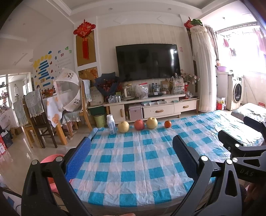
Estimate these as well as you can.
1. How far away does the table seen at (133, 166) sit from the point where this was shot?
0.39 metres
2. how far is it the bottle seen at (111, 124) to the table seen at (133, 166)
0.34 metres
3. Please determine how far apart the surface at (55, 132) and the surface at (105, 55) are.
1.64 metres
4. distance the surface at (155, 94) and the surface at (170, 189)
1.61 metres
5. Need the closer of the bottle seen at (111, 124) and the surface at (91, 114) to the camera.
The bottle seen at (111, 124)
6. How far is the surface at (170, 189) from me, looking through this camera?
0.25 metres
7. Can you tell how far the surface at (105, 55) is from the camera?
1.71 metres
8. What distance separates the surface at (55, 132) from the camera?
1.27 metres
